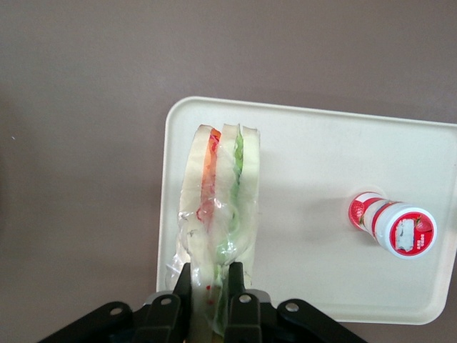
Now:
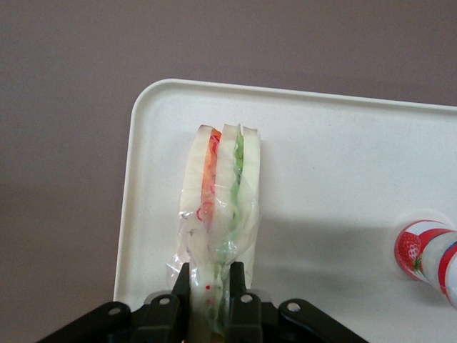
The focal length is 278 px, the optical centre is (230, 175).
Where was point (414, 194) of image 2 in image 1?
[362, 175]
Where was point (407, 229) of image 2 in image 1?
[356, 198]
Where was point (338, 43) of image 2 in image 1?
[314, 69]
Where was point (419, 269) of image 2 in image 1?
[362, 223]
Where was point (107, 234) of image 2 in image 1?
[148, 211]
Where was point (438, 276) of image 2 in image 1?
[372, 227]
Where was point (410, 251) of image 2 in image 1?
[357, 212]
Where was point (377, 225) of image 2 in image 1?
[338, 196]
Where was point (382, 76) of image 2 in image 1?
[343, 93]
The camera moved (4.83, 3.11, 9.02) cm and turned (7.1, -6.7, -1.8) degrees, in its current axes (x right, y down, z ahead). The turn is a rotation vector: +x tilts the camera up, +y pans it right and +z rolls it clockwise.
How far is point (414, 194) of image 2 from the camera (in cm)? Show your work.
In image 1: (362, 175)
Lens distortion: small
Without the rotation = (362, 175) rotated by (-7.1, 6.7, 1.8) degrees = (405, 216)
Shift in y = 216 - 194 = 22 px
Pixels from centre = 216 - 175 = 41 px
Depth = (focal length × move down - pixels from centre × move ahead) / shift = (278 × 3.11 - 41 × 9.02) / 22 = (864.58 - 369.82) / 22 = 494.76 / 22 = 22.5 cm
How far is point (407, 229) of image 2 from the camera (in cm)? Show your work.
In image 1: (356, 198)
Lens distortion: small
Without the rotation = (356, 198) rotated by (-7.1, 6.7, 1.8) degrees = (399, 241)
Shift in y = 241 - 229 = 12 px
Pixels from centre = 241 - 175 = 66 px
Depth = (focal length × move down - pixels from centre × move ahead) / shift = (278 × 3.11 - 66 × 9.02) / 12 = (864.58 - 595.32) / 12 = 269.26 / 12 = 22.4 cm
